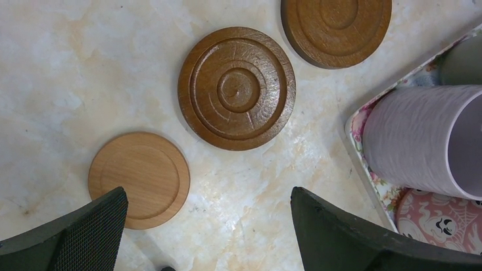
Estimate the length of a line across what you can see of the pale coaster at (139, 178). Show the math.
Physical size ≈ 9.0 cm
Edge pixels: (103, 146), (179, 210)
Apparent size = √((179 − 103)² + (210 − 146)²) = 99 px
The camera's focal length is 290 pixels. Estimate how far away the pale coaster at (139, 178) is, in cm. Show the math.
Depth = focal length × physical size / apparent size = 290 × 9.0 / 99 = 26.4 cm
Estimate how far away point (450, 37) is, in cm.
30.0
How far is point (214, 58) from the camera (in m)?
0.250
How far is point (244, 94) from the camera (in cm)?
26.3
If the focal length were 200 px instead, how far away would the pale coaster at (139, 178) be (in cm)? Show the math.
Depth = focal length × physical size / apparent size = 200 × 9.0 / 99 = 18.2 cm
